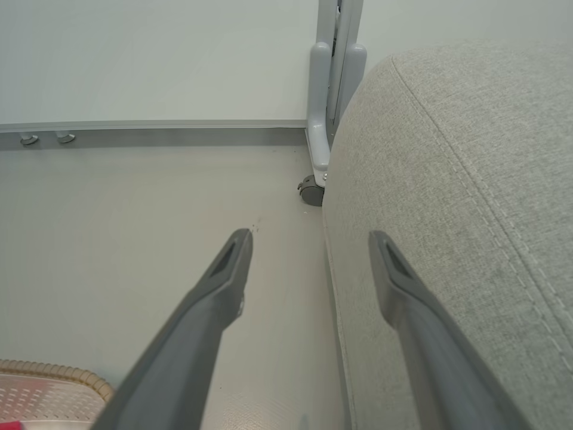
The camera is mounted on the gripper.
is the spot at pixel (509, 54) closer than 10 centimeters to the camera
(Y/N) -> N
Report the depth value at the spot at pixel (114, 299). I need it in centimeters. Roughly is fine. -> About 45 centimeters from the camera.
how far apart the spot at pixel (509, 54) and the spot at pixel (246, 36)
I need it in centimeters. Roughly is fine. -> approx 44 centimeters
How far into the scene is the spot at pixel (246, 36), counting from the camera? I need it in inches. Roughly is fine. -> 21 inches, roughly.
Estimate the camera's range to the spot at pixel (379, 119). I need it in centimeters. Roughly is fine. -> Roughly 24 centimeters from the viewpoint.
